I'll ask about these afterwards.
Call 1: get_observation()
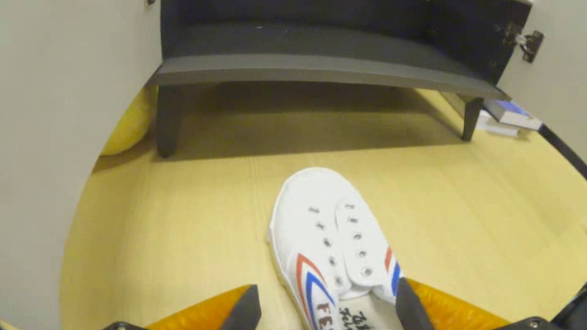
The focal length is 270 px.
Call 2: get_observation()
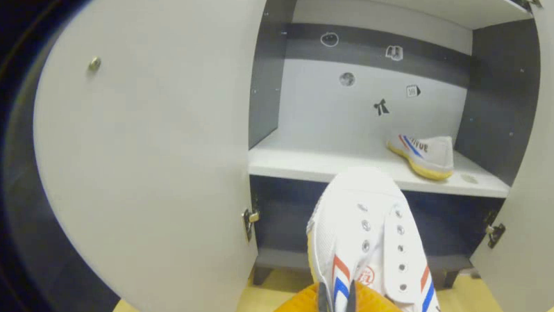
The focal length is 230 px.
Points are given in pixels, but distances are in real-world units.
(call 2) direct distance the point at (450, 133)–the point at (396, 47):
0.299 m
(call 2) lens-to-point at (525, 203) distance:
0.180 m
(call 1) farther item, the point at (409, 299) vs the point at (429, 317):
the point at (409, 299)
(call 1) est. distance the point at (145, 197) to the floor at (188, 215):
0.061 m
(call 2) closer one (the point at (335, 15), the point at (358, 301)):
the point at (358, 301)
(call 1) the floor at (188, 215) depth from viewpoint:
0.245 m
